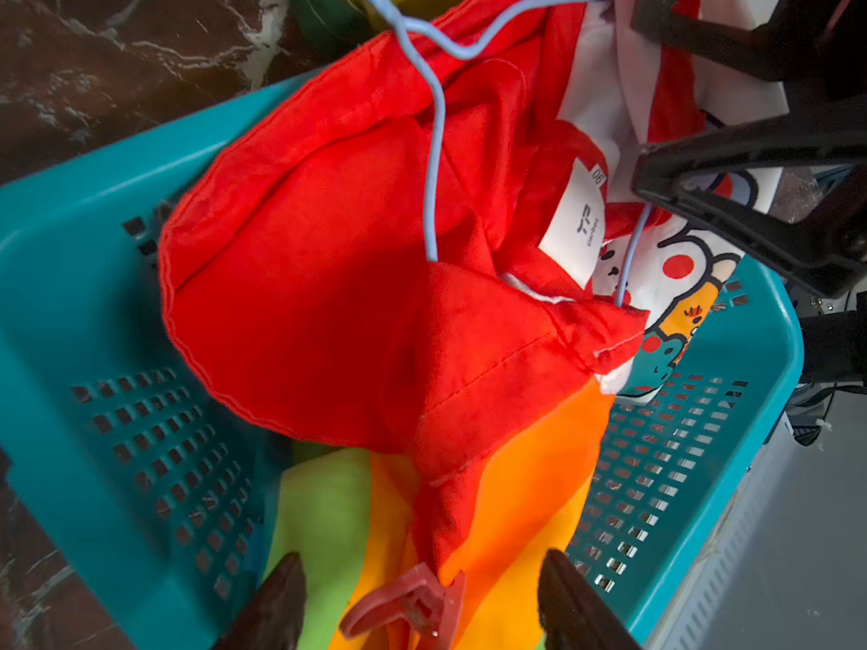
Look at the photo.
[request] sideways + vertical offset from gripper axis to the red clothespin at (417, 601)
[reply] Move the gripper 0.1 centimetres to the left and 2.9 centimetres down.
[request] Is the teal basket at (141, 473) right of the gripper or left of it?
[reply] It's left for the teal basket at (141, 473).
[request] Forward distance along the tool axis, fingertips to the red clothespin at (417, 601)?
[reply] Roughly 1.0 centimetres.
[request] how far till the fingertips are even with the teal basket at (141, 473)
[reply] 3.7 centimetres or so.
